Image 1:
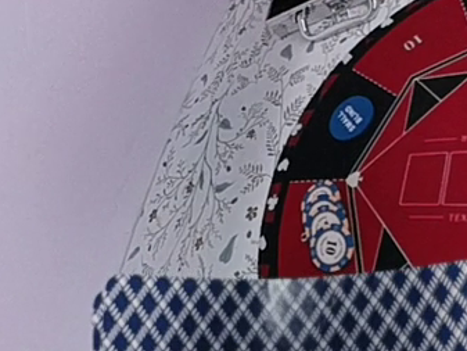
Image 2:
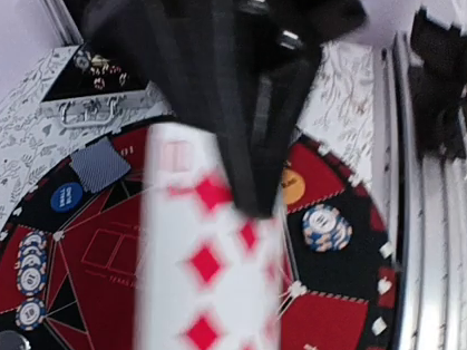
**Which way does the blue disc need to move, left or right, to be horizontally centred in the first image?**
left

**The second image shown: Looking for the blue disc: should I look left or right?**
left

